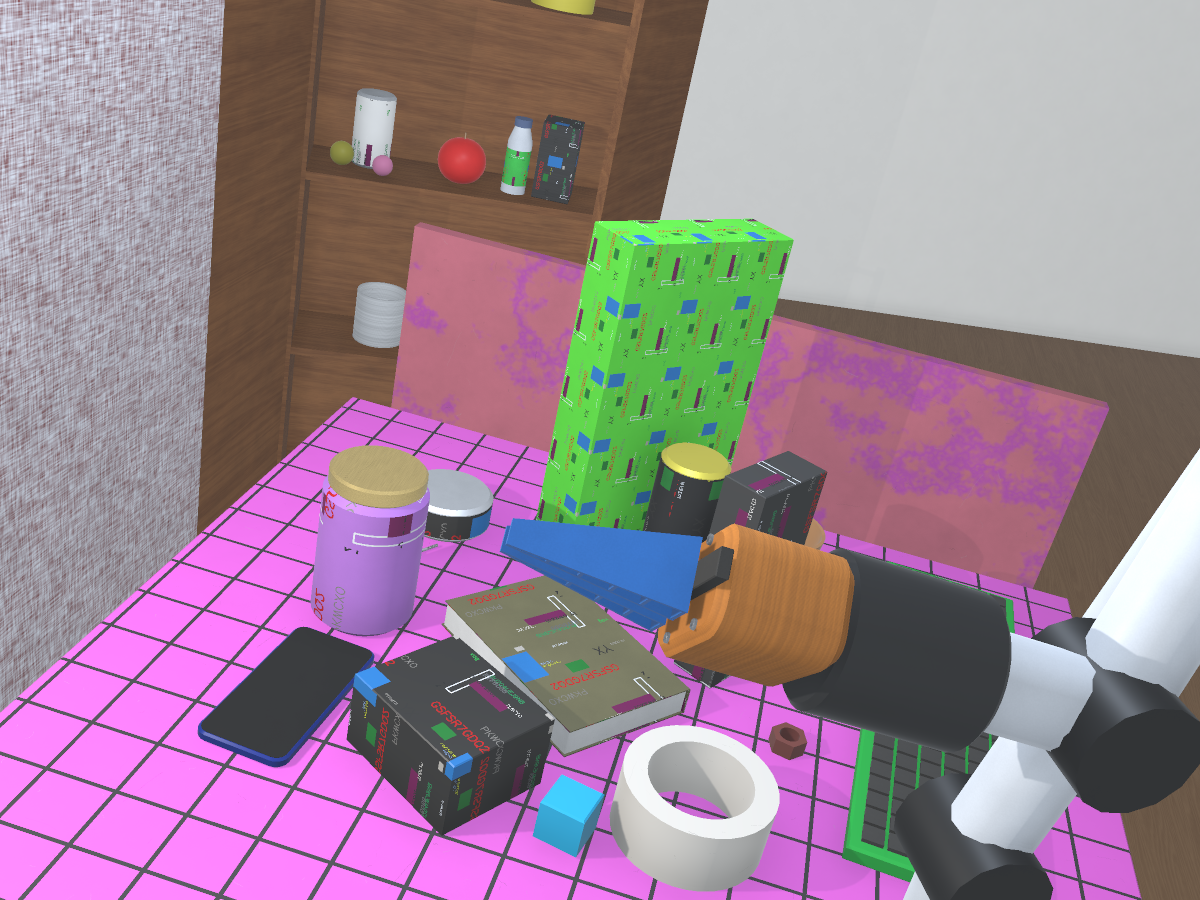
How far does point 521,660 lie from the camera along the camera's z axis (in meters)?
0.946

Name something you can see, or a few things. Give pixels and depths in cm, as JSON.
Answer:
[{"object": "nut", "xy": [787, 741], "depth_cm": 93.9}]

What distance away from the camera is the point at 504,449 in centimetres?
131.3

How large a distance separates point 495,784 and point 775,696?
0.291 meters

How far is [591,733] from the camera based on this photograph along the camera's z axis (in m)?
0.904

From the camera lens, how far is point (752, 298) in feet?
3.658

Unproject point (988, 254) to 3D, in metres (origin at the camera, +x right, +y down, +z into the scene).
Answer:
(1.293, -0.651, 3.999)

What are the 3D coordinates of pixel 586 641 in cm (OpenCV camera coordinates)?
(-1.1, 15.7, 98.5)

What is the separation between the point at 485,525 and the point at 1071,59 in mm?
3283

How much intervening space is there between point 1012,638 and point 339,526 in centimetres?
54.9

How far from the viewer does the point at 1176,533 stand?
53.7 cm

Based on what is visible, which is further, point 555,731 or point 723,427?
point 723,427

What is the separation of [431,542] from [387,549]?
0.185 metres

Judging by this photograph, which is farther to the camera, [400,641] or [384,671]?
[400,641]

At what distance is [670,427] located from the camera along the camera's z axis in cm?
113.3

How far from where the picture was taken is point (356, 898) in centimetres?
74.3

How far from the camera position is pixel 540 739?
2.738ft
